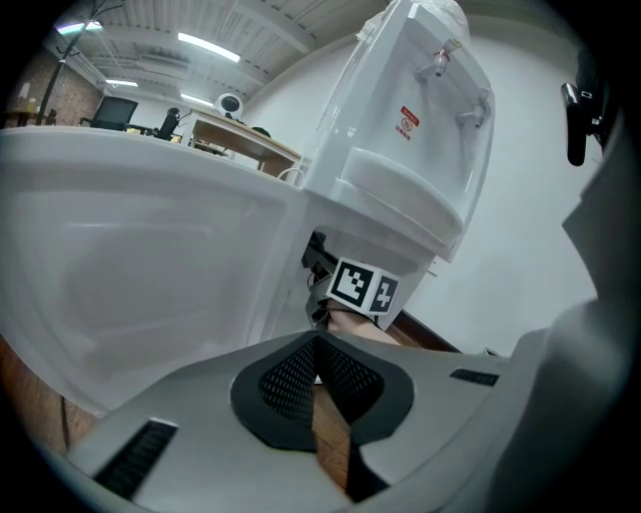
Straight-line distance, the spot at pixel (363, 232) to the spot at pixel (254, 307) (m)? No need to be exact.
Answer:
0.18 m
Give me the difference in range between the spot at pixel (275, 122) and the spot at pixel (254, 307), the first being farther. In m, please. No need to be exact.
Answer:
1.47 m
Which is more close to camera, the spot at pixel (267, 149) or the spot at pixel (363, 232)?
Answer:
the spot at pixel (363, 232)
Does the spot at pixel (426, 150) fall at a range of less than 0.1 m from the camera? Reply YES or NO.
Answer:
NO
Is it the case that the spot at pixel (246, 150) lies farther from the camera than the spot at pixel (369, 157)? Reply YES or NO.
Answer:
YES
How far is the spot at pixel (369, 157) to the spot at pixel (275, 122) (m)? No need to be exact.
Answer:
2.42 m
